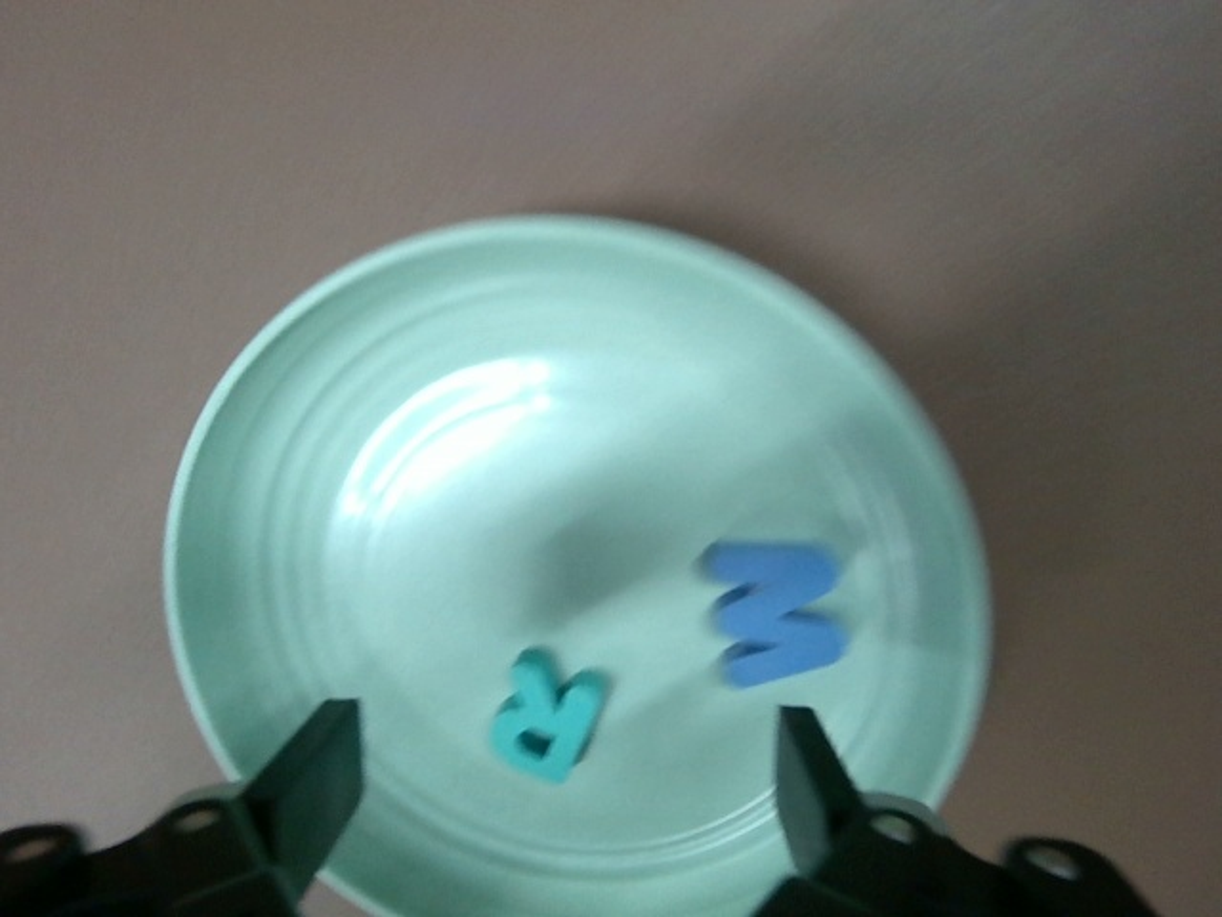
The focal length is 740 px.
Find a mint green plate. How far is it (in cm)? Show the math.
Position in the image: (287, 423)
Opposite edges: (163, 567), (984, 567)
Span in the image = 984 - 163 = 821 px
Physical span: about 19.5 cm
Distance = focal length * physical span / span in the image = 740 * 19.5 / 821 = 17.6 cm
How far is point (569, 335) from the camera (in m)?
0.177
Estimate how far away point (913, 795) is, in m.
0.180
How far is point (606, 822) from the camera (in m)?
0.216
